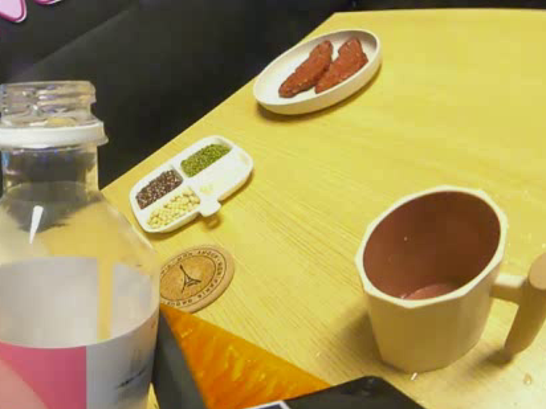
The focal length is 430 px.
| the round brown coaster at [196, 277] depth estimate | 404 mm |
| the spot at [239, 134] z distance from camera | 614 mm |
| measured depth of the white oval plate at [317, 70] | 640 mm |
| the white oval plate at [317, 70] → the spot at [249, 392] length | 608 mm |
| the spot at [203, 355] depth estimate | 123 mm |
